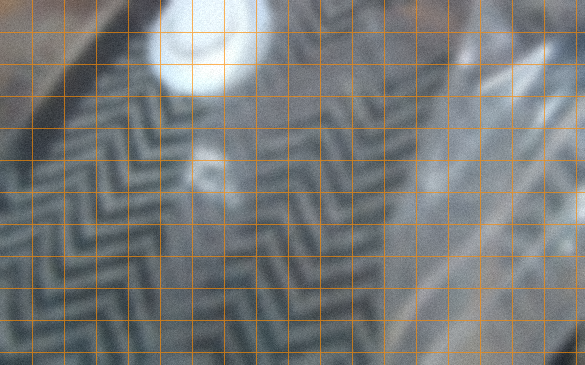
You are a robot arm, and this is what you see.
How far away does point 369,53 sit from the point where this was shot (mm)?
From the lens, point 369,53 is about 170 millimeters away.

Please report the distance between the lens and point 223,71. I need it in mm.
The camera's distance to point 223,71 comes out to 186 millimeters.

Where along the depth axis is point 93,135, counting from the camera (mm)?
The range from the camera to point 93,135 is 197 millimeters.

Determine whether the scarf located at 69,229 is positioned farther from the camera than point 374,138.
yes

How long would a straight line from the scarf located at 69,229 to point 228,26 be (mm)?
The 3D distance between the scarf located at 69,229 and point 228,26 comes to 92 millimeters.

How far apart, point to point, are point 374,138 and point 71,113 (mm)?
Going straight from point 374,138 to point 71,113 covers 126 millimeters.

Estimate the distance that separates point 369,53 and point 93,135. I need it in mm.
Taking depth into account, point 369,53 and point 93,135 are 113 millimeters apart.

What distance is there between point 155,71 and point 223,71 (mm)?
The direct distance between point 155,71 and point 223,71 works out to 30 millimeters.

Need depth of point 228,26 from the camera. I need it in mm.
In this image, the depth of point 228,26 is roughly 188 millimeters.

